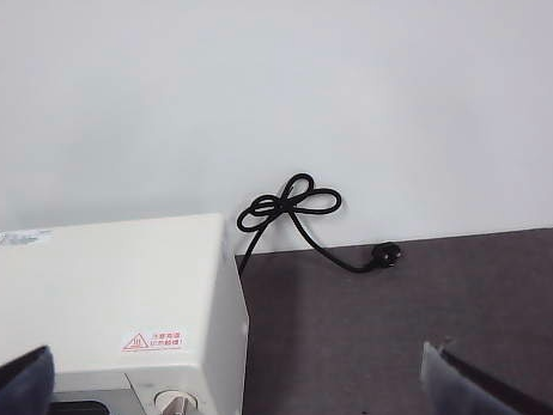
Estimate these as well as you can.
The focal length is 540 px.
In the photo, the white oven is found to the left of the gripper.
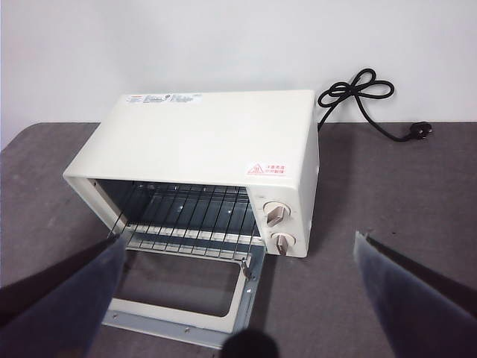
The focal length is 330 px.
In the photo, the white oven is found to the left of the gripper.
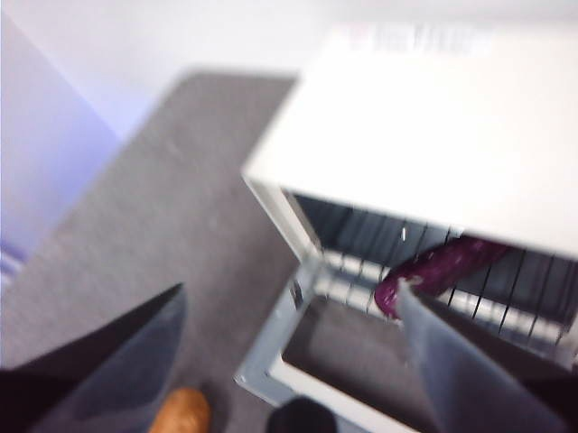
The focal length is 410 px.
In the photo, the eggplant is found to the right of the gripper.
